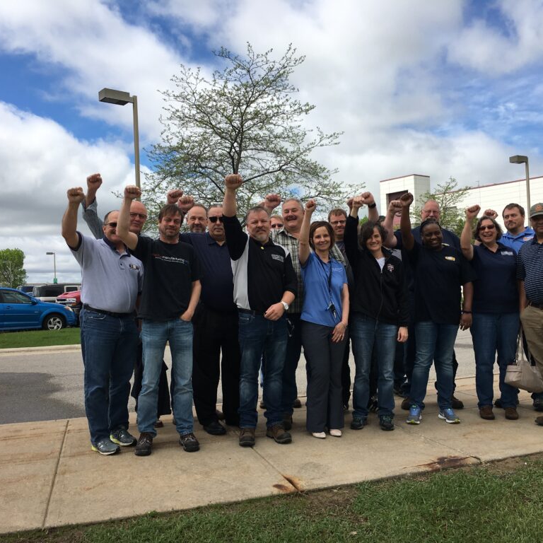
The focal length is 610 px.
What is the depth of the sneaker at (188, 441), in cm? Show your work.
Edges: (179, 442), (199, 442)
True size parallel to the image plane ~ 14.7 cm
Size in pixels = 199 - 179 = 20 px
Depth = focal length * true size / size in pixels = 610 * 14.7 / 20 = 448.4 cm
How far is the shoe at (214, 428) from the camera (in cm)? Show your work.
Edges: (202, 428), (225, 428)
True size parallel to the image plane ~ 18.6 cm
Size in pixels = 225 - 202 = 23 px
Depth = focal length * true size / size in pixels = 610 * 18.6 / 23 = 493.3 cm
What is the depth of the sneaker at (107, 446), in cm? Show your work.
Edges: (92, 449), (118, 445)
True size parallel to the image plane ~ 20.0 cm
Size in pixels = sqrt((118 - 92)**2 + (449 - 445)**2) = 26 px
Depth = focal length * true size / size in pixels = 610 * 20.0 / 26 = 469.2 cm
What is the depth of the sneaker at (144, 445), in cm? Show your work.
Edges: (144, 432), (144, 456)
True size parallel to the image plane ~ 17.8 cm
Size in pixels = 456 - 432 = 24 px
Depth = focal length * true size / size in pixels = 610 * 17.8 / 24 = 452.4 cm
